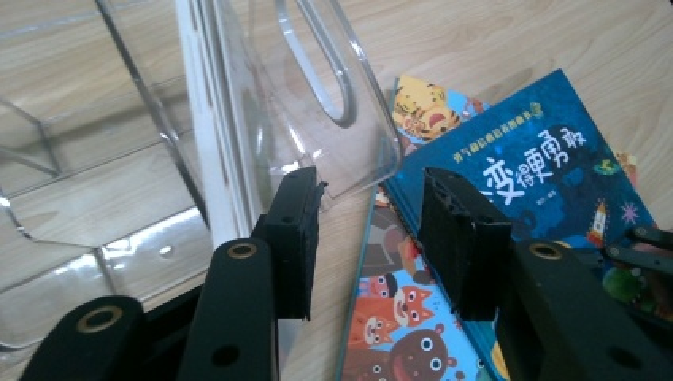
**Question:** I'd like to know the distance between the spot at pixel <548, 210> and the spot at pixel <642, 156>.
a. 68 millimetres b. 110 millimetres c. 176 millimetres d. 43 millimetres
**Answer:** c. 176 millimetres

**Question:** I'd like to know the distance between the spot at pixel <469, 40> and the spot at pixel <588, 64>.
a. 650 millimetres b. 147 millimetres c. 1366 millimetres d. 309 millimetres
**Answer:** b. 147 millimetres

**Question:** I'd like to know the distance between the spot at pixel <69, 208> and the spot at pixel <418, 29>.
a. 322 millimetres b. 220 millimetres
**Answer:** a. 322 millimetres

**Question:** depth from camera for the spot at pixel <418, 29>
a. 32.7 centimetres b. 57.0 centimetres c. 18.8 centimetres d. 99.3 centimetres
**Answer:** a. 32.7 centimetres

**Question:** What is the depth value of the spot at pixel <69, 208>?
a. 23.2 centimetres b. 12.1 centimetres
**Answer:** a. 23.2 centimetres

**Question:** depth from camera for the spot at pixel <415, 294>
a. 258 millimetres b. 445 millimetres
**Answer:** a. 258 millimetres

